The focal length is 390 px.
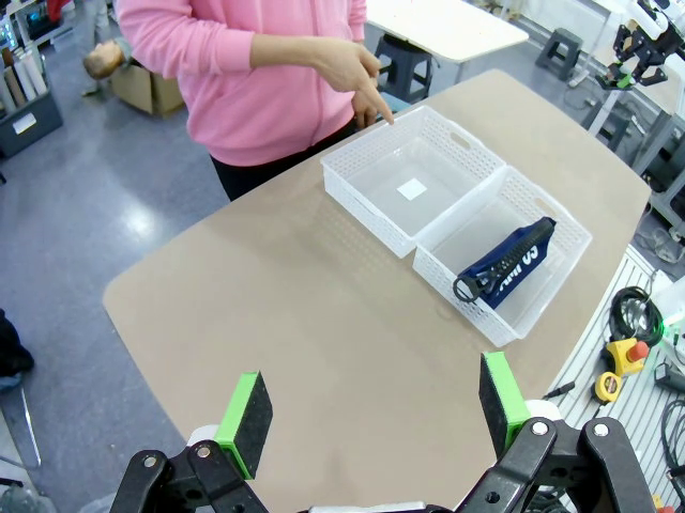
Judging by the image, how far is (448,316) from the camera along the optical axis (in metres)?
0.59

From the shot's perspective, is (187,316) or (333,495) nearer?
(333,495)

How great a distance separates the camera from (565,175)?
805 mm

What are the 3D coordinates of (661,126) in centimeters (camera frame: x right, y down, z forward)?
(229.9, -98.9, 200.2)

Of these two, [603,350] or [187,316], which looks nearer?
[187,316]

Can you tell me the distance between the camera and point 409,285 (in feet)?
2.01

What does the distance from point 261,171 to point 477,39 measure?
3.057ft

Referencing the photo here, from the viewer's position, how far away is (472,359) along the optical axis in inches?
21.93

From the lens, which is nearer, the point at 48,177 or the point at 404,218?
the point at 404,218

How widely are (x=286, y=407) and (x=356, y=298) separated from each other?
196 mm

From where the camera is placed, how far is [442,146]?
2.522 feet

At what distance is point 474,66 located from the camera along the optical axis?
2.71 meters

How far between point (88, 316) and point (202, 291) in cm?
125.3

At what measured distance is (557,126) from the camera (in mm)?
911

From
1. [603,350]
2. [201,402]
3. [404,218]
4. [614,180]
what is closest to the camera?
[201,402]

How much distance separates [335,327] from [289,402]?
129mm

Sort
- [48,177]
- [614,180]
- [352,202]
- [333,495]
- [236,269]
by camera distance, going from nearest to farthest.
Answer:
[333,495]
[236,269]
[352,202]
[614,180]
[48,177]

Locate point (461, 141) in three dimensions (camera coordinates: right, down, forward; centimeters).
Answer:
(26.2, -27.1, 81.1)

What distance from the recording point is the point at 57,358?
1.31 metres

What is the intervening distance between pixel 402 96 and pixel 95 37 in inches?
90.87

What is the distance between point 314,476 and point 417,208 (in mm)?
480

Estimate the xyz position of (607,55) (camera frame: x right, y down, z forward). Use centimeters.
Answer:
(153.8, -121.8, 166.0)

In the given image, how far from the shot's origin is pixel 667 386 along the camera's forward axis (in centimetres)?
65.9
